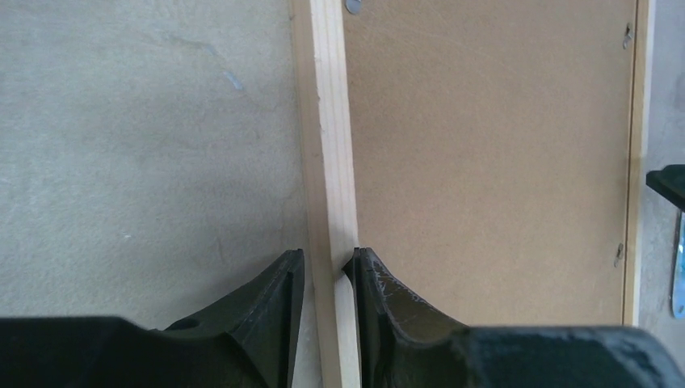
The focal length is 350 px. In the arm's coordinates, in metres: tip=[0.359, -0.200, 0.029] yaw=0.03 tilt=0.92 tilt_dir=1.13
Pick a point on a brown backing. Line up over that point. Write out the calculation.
Brown backing: at (491, 80)
Where the gripper would land: (326, 254)
Gap right in the picture ≈ 0.121 m
Gap up in the picture ≈ 0.096 m
Picture right, in the arm's axes = (cos(yaw), sin(yaw)) = (cos(0.03), sin(0.03)) = (1.000, 0.030)
Picture up, in the arm's axes = (-sin(yaw), cos(yaw)) = (-0.030, 1.000)
Move = gap right × picture right + gap up × picture up = 0.121 × (1.000, 0.030) + 0.096 × (-0.030, 1.000) = (0.118, 0.100) m
New position = tip + move = (0.359, -0.200) + (0.118, 0.100) = (0.477, -0.100) m
Length of the move = √(0.118² + 0.100²) = 0.155 m
Lined up before moving (within 0.02 m)? 0.155 ≥ 0.02, so no
